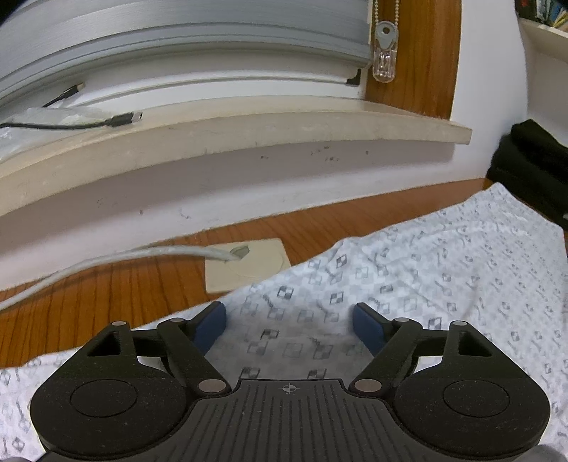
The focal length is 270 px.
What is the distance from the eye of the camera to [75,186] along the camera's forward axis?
0.129 m

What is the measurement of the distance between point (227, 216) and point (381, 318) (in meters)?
0.178

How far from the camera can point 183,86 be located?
23.7 cm

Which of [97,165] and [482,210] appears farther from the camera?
[482,210]

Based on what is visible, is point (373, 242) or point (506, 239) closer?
point (373, 242)

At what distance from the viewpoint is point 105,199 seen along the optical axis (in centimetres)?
18.1

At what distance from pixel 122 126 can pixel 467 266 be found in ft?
1.037

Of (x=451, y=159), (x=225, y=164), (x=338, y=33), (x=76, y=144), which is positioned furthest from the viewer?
(x=451, y=159)

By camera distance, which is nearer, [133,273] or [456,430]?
[456,430]

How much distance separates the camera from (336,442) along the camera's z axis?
0.040 meters

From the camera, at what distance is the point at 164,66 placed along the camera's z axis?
212 mm

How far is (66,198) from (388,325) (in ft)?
0.801

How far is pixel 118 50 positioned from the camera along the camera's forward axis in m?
0.166

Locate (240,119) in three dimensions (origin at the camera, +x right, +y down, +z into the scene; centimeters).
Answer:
(-3.4, -8.4, 16.7)

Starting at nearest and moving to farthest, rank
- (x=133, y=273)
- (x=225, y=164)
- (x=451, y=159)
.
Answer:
1. (x=133, y=273)
2. (x=225, y=164)
3. (x=451, y=159)

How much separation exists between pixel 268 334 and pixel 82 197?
184 mm

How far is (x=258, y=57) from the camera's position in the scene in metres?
0.256

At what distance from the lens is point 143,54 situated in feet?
0.609

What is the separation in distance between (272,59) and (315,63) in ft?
0.205

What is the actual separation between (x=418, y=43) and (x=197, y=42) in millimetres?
266

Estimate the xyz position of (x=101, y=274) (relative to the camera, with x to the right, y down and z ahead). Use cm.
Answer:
(-15.9, 2.7, 18.3)

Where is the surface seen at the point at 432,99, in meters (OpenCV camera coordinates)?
(0.186, -0.188, 0.277)

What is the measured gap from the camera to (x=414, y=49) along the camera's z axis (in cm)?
25.0
